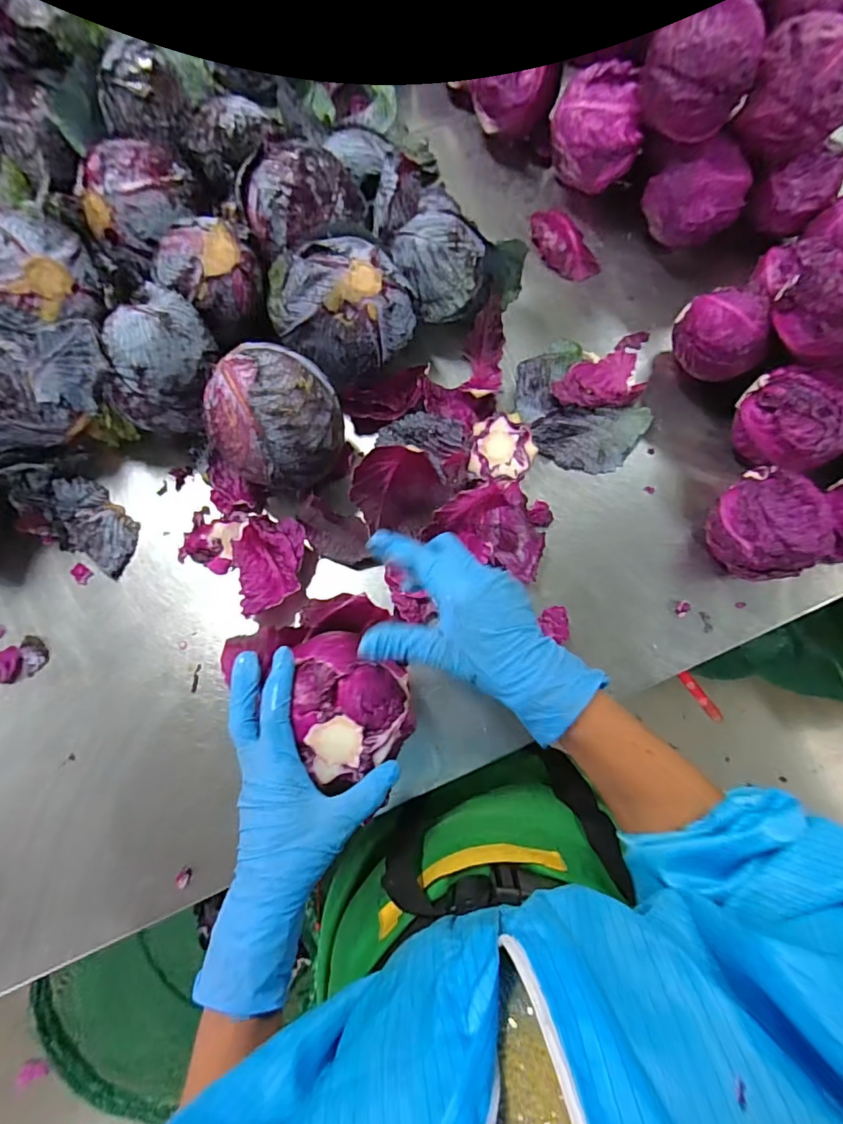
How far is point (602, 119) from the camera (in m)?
0.54
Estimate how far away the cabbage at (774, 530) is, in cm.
48.0
